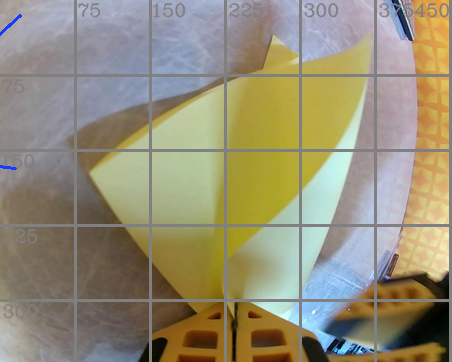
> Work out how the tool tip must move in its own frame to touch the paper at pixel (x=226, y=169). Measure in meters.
0.005 right / 0.056 up / 0.004 forward
